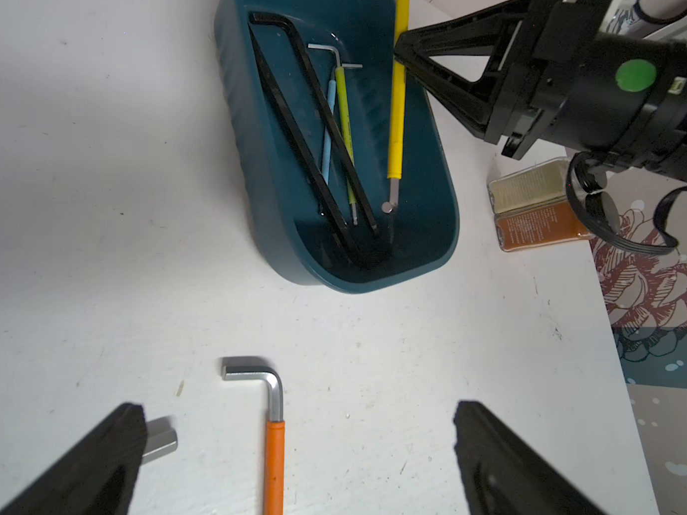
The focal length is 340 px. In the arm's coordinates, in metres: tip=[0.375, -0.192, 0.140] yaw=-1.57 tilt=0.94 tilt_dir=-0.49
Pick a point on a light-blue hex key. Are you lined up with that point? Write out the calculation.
Light-blue hex key: at (331, 98)
Going straight down, the gripper lands at: (185, 378)
Error right in the picture ≈ 0.104 m
Error up in the picture ≈ 0.218 m
Picture right, in the arm's axes = (cos(yaw), sin(yaw)) = (cos(-1.57), sin(-1.57)) = (0.001, -1.000)
Picture up, in the arm's axes = (-sin(yaw), cos(yaw)) = (1.000, 0.001)
Move = error right · picture right + error up · picture up = 0.104 · (0.001, -1.000) + 0.218 · (1.000, 0.001) = (0.218, -0.104) m
Goal = tip + move = (0.375, -0.192) + (0.218, -0.104) = (0.593, -0.296) m
Distance to move = √(0.218² + (-0.104)²) = 0.242 m
Lined up (within 0.02 m)? 0.242 ≥ 0.02, so no
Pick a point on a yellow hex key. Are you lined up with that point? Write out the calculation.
Yellow hex key: at (397, 98)
Going straight down, the gripper lands at: (185, 378)
Error right in the picture ≈ 0.100 m
Error up in the picture ≈ 0.167 m
Picture right, in the arm's axes = (cos(yaw), sin(yaw)) = (cos(-1.57), sin(-1.57)) = (0.001, -1.000)
Picture up, in the arm's axes = (-sin(yaw), cos(yaw)) = (1.000, 0.001)
Move = error right · picture right + error up · picture up = 0.100 · (0.001, -1.000) + 0.167 · (1.000, 0.001) = (0.167, -0.100) m
Goal = tip + move = (0.375, -0.192) + (0.167, -0.100) = (0.542, -0.292) m
Distance to move = √(0.167² + (-0.100)²) = 0.195 m
Lined up (within 0.02 m)? 0.195 ≥ 0.02, so no
